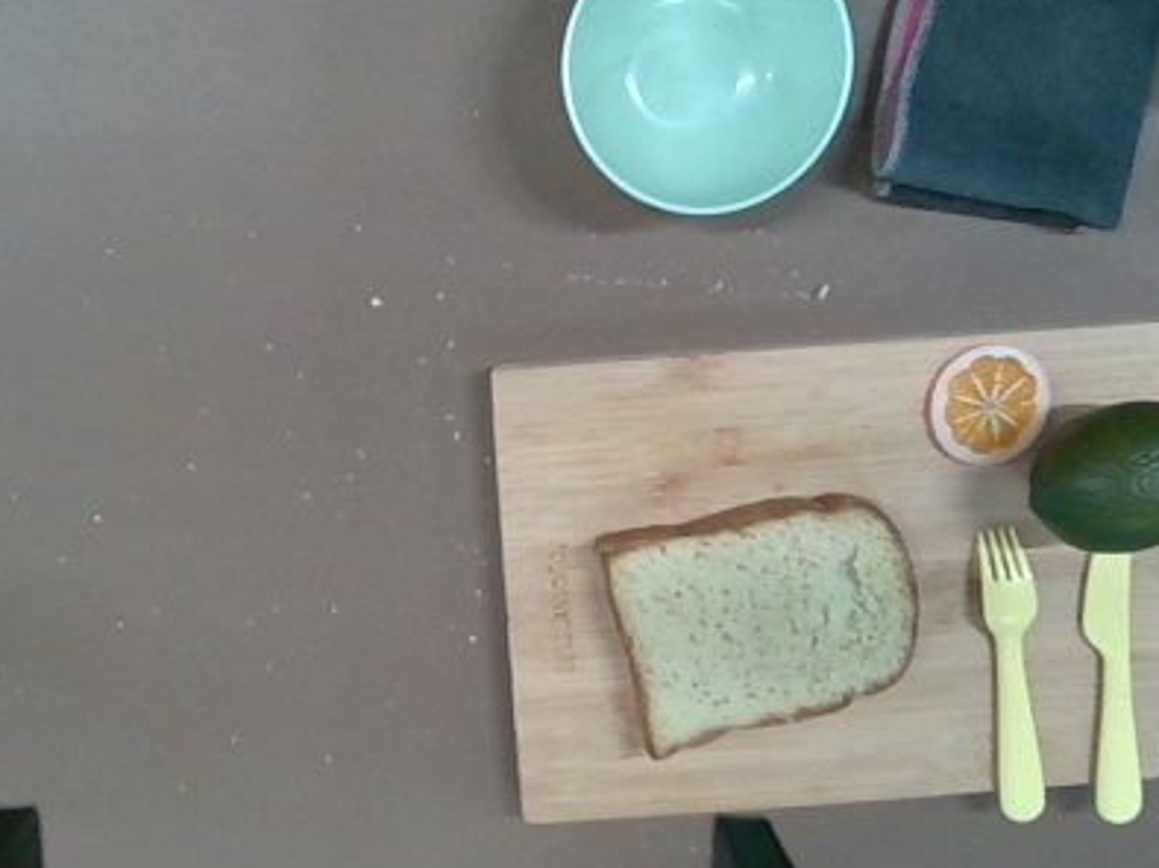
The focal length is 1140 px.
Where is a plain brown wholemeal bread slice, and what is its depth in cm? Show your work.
Position in the image: (764, 614)
Edge pixels: (627, 648), (914, 575)
Size in pixels = √((914 − 627)² + (648 − 575)²) = 296 px
Physical size ≈ 14.1 cm
Distance = focal length × physical size ÷ size in pixels = 1140 × 14.1 ÷ 296 = 54.3 cm
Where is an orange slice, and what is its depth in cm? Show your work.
Position in the image: (993, 394)
Edge pixels: (928, 404), (1051, 404)
Size in pixels = 1051 − 928 = 123 px
Physical size ≈ 5.8 cm
Distance = focal length × physical size ÷ size in pixels = 1140 × 5.8 ÷ 123 = 53.8 cm
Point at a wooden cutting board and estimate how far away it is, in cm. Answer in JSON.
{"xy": [635, 441], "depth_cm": 54.5}
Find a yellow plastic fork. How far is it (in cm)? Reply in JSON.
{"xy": [1013, 608], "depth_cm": 54.8}
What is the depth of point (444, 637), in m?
0.579
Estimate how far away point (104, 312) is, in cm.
54.5
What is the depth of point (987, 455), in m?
0.540
